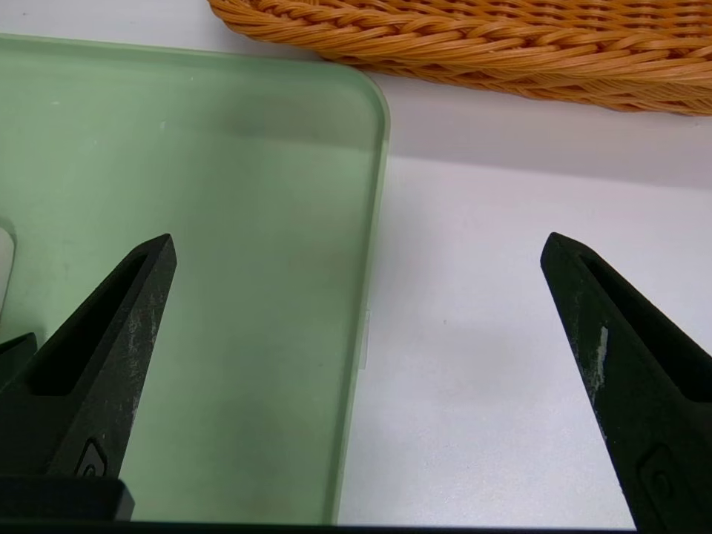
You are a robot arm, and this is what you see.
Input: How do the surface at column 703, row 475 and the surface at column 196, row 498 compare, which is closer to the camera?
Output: surface at column 703, row 475
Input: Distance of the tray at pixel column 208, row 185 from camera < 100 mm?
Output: no
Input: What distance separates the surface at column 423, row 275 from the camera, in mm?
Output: 255
